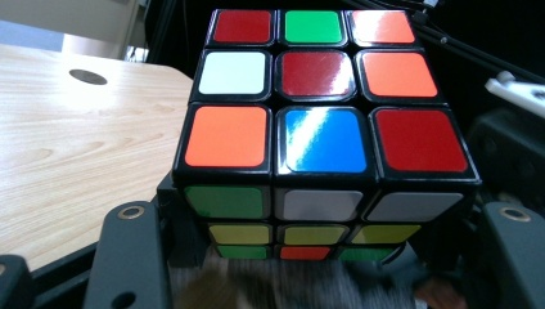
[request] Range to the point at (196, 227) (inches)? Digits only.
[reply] 3.5
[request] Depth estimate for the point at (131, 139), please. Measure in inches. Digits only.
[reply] 13.1
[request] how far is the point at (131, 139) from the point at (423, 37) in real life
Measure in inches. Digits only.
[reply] 43.8
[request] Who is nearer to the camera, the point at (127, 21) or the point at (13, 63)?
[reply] point at (13, 63)
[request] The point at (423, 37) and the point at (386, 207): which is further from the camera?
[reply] point at (423, 37)
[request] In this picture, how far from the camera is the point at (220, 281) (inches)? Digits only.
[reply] 8.8
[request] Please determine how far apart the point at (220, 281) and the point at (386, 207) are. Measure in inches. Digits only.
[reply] 7.4
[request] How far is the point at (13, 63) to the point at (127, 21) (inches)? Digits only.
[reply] 61.3
